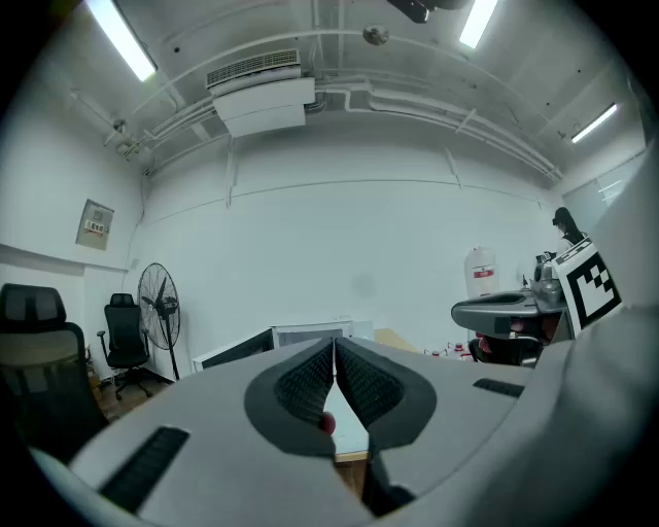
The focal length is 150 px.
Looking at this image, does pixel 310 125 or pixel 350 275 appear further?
pixel 310 125

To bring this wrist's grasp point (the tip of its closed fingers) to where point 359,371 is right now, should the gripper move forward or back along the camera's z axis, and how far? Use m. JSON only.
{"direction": "back", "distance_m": 0.032}

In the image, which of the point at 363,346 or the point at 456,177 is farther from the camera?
the point at 456,177

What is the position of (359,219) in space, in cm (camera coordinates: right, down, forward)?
(25.8, -38.2, 132.9)

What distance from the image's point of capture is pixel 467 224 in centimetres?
135.9

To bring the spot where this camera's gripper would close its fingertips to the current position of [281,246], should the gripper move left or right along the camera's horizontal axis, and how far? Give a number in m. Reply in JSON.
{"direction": "left", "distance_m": 0.422}

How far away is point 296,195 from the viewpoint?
1.358 metres

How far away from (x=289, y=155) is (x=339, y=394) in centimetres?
194.1

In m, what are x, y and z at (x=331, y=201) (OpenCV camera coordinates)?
(0.004, -0.561, 1.353)

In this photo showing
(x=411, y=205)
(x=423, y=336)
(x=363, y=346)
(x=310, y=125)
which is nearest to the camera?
(x=363, y=346)

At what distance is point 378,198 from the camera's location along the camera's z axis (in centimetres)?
136.9

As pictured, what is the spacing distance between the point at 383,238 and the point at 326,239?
0.492m

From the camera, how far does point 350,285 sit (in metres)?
1.239

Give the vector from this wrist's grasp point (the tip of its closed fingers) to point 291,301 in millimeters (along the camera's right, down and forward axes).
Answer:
(-319, 253, 1101)

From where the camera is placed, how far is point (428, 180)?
4.686 feet

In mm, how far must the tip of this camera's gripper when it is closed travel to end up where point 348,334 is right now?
542

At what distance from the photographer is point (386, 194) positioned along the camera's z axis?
4.524ft

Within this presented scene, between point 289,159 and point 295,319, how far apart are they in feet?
5.163

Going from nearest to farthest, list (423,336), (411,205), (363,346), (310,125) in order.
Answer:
1. (363,346)
2. (423,336)
3. (411,205)
4. (310,125)

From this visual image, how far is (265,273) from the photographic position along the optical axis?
1.241m

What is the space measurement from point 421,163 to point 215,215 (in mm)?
2308

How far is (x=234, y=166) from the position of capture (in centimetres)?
141.8

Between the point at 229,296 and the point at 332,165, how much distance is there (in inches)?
62.39

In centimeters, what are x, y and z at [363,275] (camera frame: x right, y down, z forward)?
(27.3, 10.1, 125.4)

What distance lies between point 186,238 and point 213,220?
0.378 metres

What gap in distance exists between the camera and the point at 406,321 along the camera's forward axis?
3.928ft

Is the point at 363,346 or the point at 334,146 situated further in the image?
the point at 334,146
